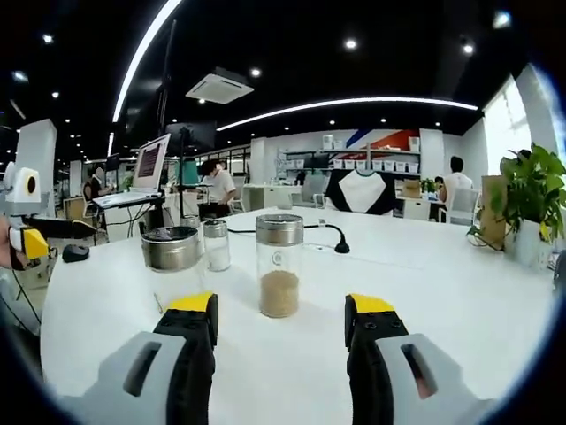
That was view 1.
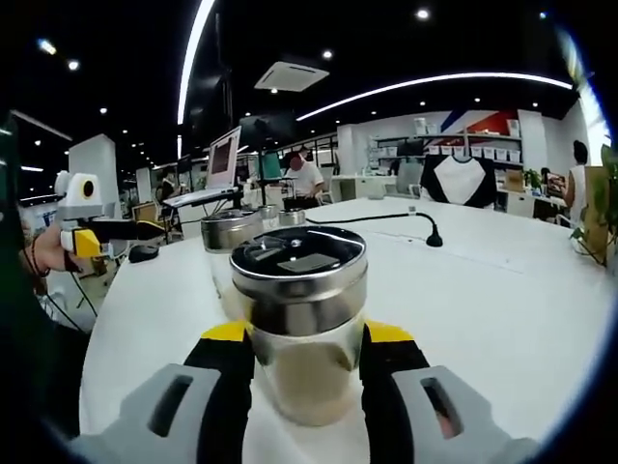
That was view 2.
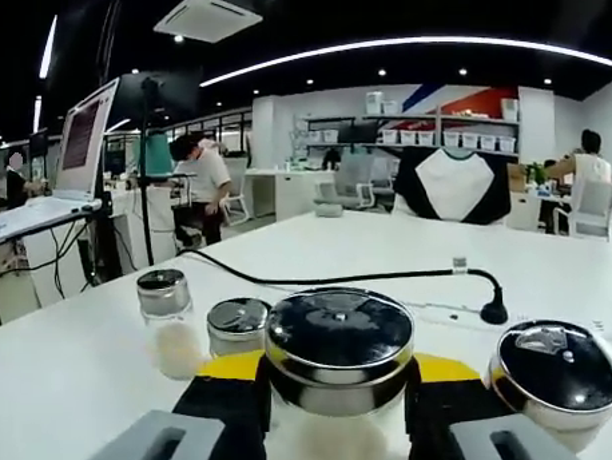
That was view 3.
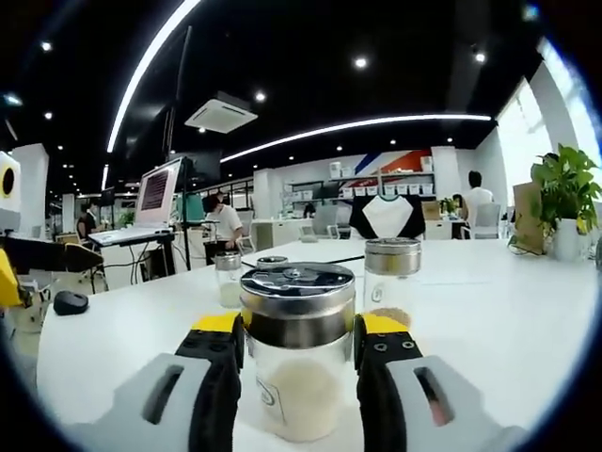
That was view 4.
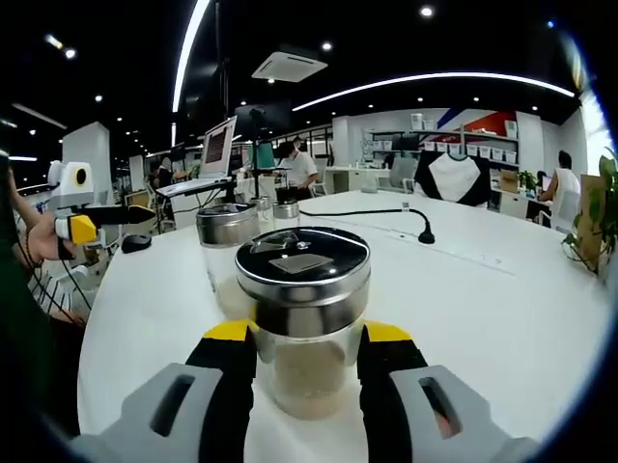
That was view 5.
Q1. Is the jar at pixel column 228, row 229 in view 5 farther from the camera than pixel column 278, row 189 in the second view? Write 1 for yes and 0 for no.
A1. 0

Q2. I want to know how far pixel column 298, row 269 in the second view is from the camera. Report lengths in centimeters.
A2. Approx. 6.3 centimetres

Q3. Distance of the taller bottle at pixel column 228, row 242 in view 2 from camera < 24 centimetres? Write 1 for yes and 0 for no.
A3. 1

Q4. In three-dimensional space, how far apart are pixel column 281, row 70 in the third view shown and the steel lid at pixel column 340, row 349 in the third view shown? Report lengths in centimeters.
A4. Approx. 571.1 centimetres

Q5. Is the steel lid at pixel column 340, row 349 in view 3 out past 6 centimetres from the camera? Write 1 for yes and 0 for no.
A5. 1

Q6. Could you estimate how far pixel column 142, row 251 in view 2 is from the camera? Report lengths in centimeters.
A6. Approx. 39.0 centimetres

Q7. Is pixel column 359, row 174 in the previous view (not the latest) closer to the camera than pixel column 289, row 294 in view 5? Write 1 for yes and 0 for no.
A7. 0

